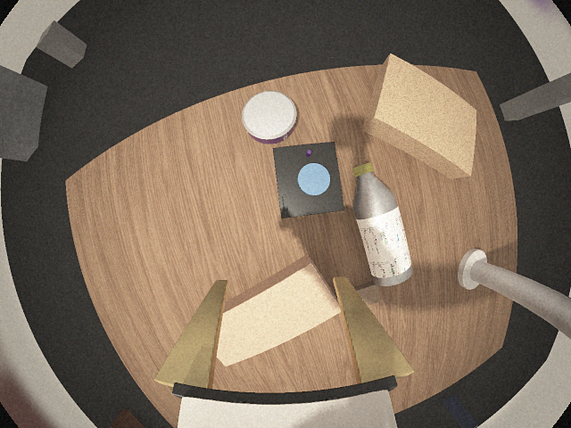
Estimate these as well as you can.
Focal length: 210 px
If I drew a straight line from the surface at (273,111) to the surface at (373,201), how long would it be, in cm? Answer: 19.5
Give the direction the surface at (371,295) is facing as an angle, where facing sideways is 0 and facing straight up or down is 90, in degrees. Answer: 90
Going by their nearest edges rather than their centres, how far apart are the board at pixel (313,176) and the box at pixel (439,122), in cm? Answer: 6.0
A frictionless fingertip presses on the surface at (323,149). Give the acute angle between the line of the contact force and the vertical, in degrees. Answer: 0
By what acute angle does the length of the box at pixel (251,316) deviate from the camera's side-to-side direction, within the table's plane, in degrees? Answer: 33
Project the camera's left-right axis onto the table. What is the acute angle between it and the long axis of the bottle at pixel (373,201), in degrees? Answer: 71
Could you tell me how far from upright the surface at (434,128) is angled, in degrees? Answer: 90
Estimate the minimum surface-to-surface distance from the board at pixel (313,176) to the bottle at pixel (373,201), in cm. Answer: 1.4
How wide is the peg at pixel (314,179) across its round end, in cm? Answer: 4.8
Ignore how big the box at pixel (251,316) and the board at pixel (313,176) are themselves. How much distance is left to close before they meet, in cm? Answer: 6.3
